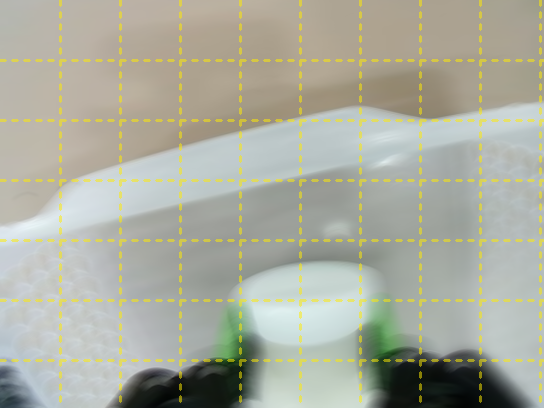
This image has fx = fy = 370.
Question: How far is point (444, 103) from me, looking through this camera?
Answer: ~145mm

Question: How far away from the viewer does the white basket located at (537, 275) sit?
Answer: ~110mm

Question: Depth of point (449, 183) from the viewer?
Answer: ~150mm

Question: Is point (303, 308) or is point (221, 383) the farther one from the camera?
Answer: point (303, 308)

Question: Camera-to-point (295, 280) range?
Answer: ~131mm

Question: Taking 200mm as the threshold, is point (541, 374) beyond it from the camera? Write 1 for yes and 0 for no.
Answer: 0

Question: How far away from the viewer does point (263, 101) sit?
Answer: ~149mm

